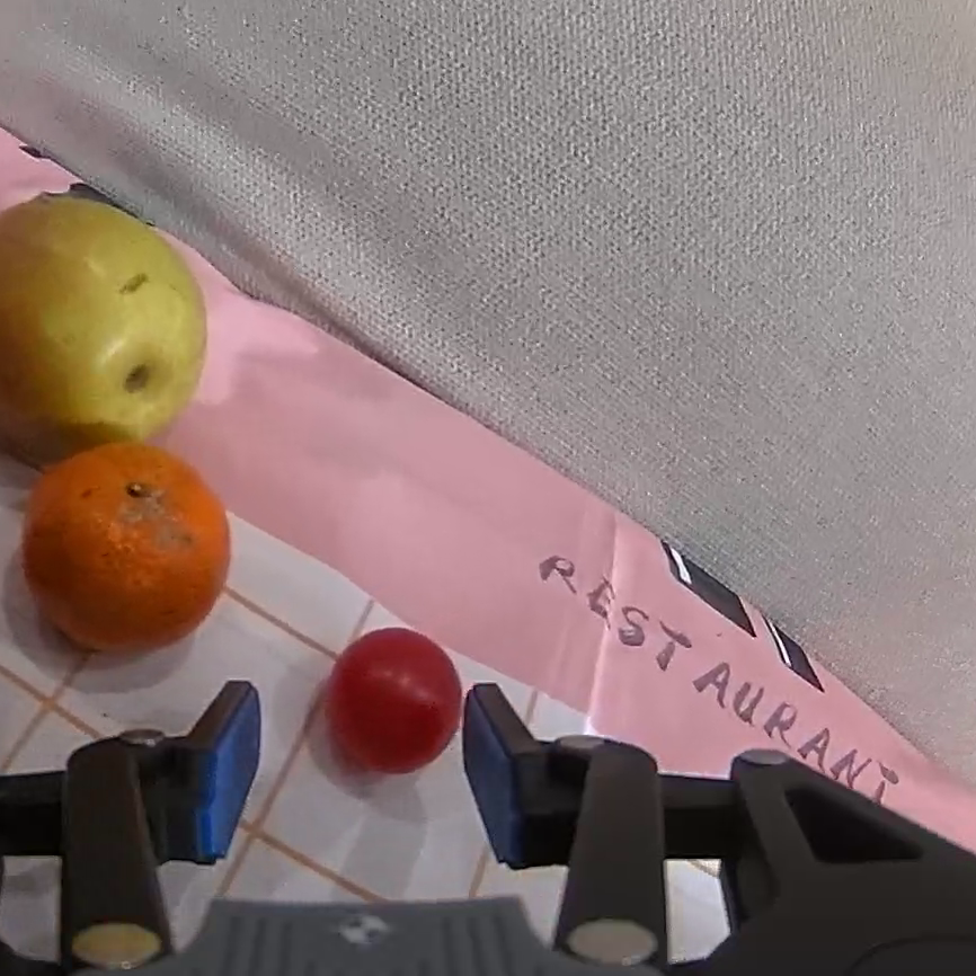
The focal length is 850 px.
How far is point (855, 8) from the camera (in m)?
0.238
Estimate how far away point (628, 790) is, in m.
0.086
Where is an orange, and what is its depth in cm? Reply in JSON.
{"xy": [125, 533], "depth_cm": 15.6}
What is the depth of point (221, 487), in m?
0.216
